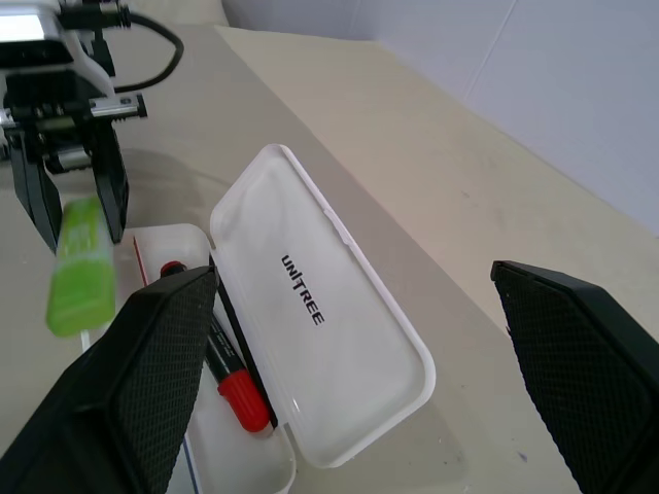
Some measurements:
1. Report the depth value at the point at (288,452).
22.0 centimeters
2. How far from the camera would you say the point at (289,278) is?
24.5 centimeters
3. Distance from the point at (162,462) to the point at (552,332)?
7.5 centimeters
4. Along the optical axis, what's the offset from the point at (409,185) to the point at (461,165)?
8.1 centimeters
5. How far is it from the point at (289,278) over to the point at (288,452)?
9.7 centimeters
